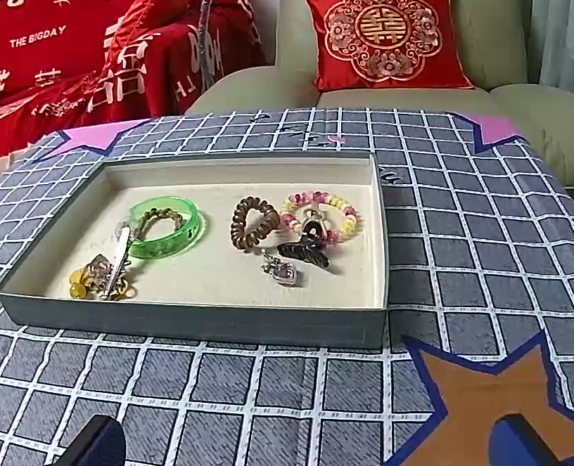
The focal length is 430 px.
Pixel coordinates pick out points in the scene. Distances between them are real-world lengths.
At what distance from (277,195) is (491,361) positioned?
25.0cm

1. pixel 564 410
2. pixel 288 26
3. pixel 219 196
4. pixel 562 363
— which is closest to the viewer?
pixel 564 410

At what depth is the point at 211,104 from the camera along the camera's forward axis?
85.1 centimetres

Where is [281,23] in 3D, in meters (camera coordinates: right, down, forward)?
(-0.022, -0.669, 1.264)

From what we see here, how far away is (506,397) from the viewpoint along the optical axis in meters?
0.221

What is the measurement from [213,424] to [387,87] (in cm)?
99.1

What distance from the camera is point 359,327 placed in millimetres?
249

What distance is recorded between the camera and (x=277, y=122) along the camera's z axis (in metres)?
0.581

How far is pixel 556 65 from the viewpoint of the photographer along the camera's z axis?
1.074 m

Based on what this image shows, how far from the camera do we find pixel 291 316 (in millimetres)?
249

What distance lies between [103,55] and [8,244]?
4.449 ft

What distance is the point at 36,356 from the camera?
0.892 feet

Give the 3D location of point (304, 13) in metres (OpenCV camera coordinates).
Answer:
(0.044, -0.659, 1.171)

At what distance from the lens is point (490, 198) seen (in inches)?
16.05

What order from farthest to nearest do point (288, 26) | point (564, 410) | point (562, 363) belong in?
point (288, 26) > point (562, 363) > point (564, 410)

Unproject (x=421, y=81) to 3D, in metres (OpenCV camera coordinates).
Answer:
(0.335, -0.395, 1.025)

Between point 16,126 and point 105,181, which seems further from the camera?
point 16,126

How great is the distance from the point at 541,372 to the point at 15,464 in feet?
1.118

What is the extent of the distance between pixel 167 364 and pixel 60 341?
92 mm

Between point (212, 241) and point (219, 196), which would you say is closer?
point (212, 241)

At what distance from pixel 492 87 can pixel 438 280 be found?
105.0cm

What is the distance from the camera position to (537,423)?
0.203 m
